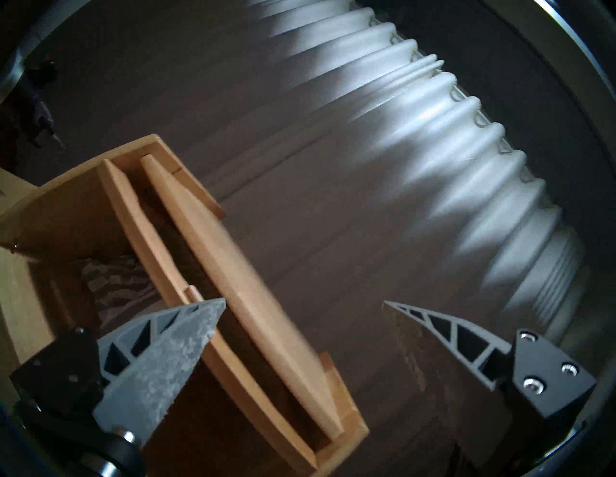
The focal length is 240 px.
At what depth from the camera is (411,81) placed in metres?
1.32

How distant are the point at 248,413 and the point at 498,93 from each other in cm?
229.4

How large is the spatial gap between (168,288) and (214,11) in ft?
7.06

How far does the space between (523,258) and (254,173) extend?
1.55 meters

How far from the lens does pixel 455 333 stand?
7.1 centimetres

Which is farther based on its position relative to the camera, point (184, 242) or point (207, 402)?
point (207, 402)

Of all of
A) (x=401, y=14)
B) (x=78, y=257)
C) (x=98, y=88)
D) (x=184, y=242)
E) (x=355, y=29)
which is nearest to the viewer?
(x=184, y=242)

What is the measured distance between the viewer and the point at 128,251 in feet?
1.24

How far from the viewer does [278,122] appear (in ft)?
3.91

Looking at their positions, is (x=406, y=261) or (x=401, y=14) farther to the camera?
(x=401, y=14)

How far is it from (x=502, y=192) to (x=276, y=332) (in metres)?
1.59

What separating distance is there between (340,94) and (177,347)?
1479 millimetres

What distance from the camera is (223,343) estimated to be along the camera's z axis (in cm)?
20.5

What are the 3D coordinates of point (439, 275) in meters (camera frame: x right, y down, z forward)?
(0.664, 0.190, 1.102)

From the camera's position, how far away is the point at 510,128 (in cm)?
134.7

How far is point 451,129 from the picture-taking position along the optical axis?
130.4cm

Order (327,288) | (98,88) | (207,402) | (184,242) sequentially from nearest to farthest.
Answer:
(184,242), (207,402), (327,288), (98,88)

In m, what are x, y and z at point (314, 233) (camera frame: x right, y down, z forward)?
(0.046, -0.014, 1.114)

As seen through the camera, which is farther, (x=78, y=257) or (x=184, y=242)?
(x=78, y=257)

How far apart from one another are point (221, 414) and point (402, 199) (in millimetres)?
1166

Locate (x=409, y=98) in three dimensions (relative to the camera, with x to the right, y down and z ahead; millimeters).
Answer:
(632, -835, 1307)

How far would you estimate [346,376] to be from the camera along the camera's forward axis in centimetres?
95.5

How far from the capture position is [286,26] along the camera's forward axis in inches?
54.44
